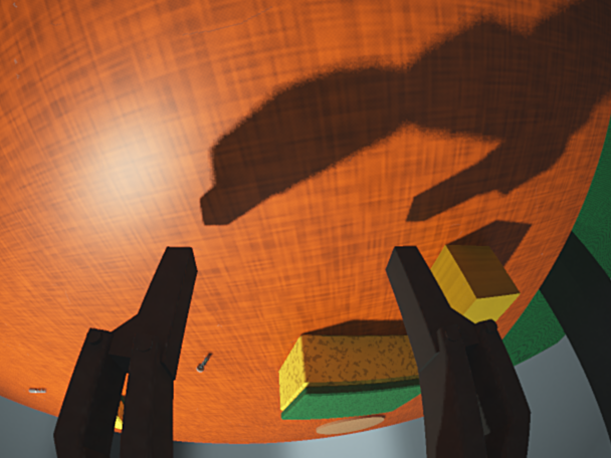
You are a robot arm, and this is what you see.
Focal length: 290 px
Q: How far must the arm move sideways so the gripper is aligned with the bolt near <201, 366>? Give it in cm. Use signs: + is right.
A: -5.5
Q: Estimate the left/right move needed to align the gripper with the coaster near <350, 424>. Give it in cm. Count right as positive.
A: 11.2
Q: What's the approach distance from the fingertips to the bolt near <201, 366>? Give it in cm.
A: 1.3
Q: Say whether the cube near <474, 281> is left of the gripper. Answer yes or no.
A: no
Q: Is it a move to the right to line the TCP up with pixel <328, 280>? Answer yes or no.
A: yes
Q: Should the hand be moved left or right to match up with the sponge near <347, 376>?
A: right
